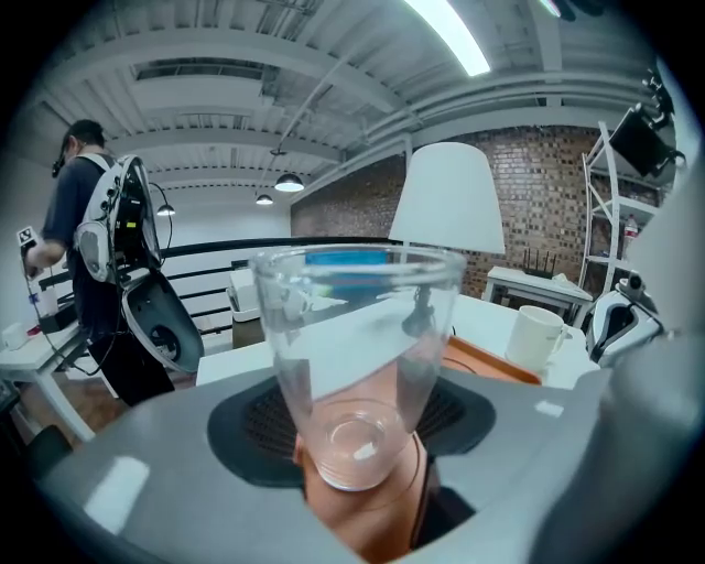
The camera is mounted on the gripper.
1. which is deeper the surface at (339, 127) or the surface at (499, 270)
the surface at (339, 127)
2. How far would I have to move to get from the surface at (383, 167) to the surface at (358, 375) in a straight line, in cm?
around 331 centimeters
3. Could you estimate how far the surface at (358, 375) is from the camera, in cm?
around 7 centimeters
4. I'd like the distance from the camera to the surface at (320, 219). I need it in cm.
around 447 centimeters
5. Compute the depth of the surface at (364, 219) in camera coordinates. I need it in cm.
around 317 centimeters
6. How far apart are the surface at (364, 219) and the surface at (335, 149) in real space, point to point, in cm?
around 189 centimeters
